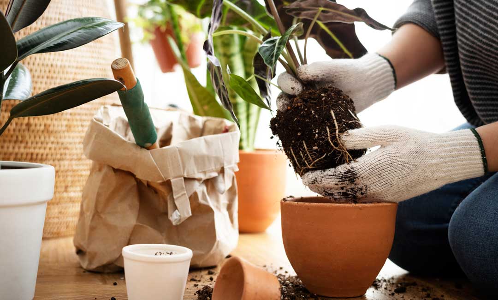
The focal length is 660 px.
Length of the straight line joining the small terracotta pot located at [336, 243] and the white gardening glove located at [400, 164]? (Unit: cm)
12 centimetres
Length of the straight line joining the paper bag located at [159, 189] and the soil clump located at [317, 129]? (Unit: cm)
25 centimetres
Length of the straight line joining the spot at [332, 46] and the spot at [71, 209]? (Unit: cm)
52 centimetres
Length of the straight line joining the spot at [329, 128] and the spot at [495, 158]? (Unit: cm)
21 centimetres
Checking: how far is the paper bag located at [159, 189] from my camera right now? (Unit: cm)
92 centimetres
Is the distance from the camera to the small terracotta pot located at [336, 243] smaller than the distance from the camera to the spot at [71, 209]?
yes
